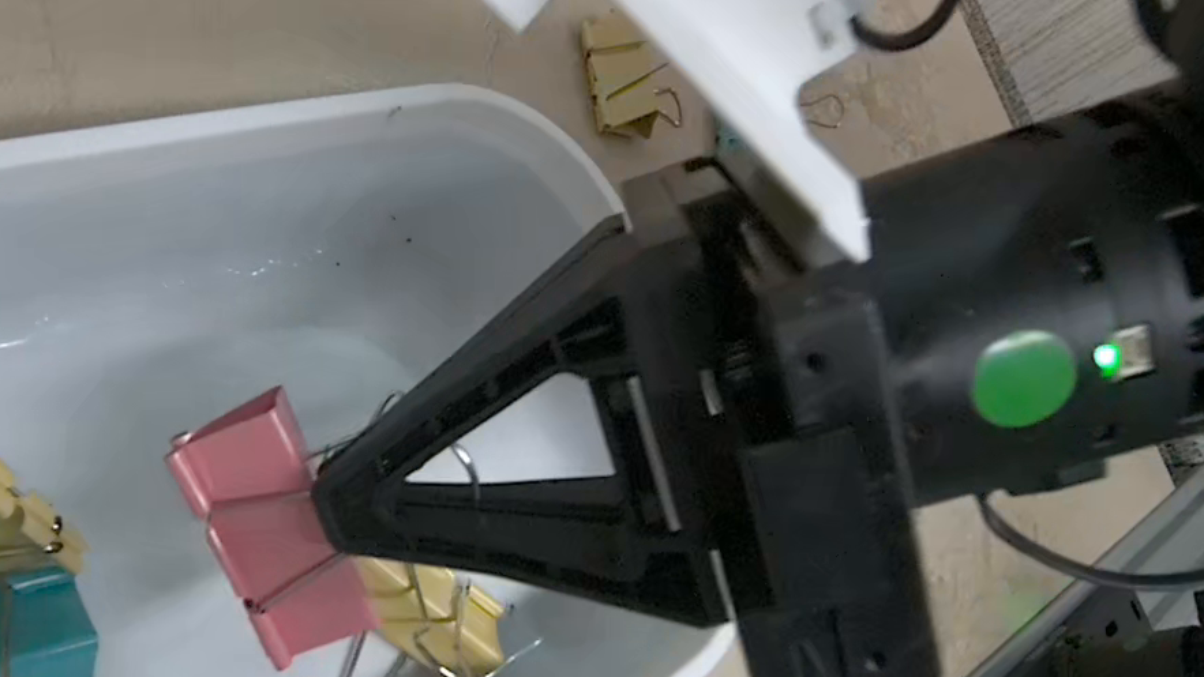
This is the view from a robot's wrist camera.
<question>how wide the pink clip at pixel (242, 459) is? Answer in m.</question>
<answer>Approx. 0.021m.</answer>
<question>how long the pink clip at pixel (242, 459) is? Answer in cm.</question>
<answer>Approx. 4.8cm.</answer>
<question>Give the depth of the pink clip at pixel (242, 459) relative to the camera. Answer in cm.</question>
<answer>Approx. 17.5cm.</answer>
